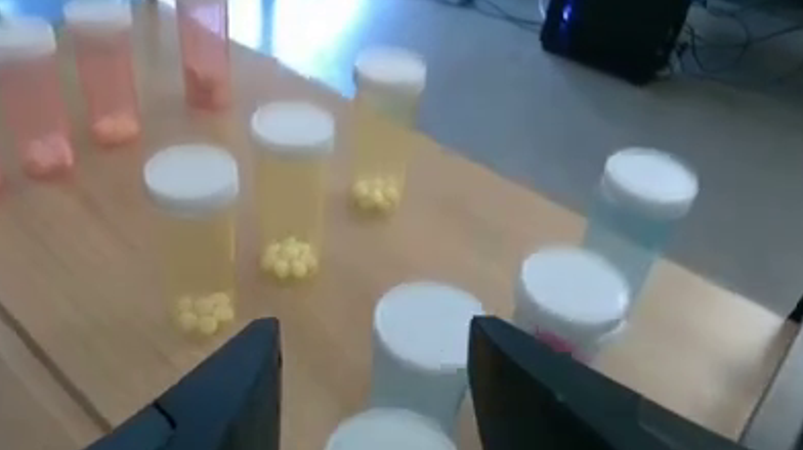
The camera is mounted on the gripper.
Tell me if the small blue bottle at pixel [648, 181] is on the left or right side of the fingertips as seen in the image. Answer: right
If the gripper were moved to the right, would it end up farther from the cap at pixel [193, 185]? Answer: Yes
